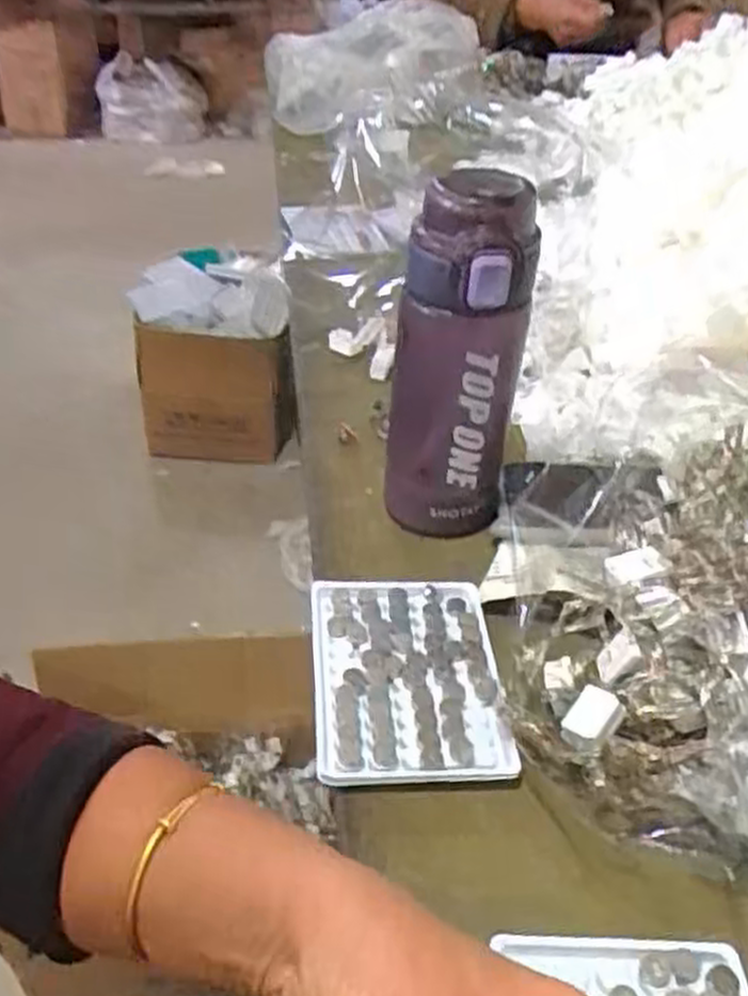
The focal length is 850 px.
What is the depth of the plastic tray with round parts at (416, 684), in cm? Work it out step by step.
Endpoints: (313, 687), (501, 687)
Actual span: about 9.8 cm
Span in the image = 501 - 313 = 188 px
Depth = focal length * actual span / span in the image = 850 * 9.8 / 188 = 44.3 cm
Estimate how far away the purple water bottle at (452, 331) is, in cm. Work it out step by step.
Endpoints: (487, 167), (430, 538)
Actual span: about 21.1 cm
Span in the image = sqrt((487 - 430)^2 + (538 - 167)^2) = 375 px
Depth = focal length * actual span / span in the image = 850 * 21.1 / 375 = 47.8 cm
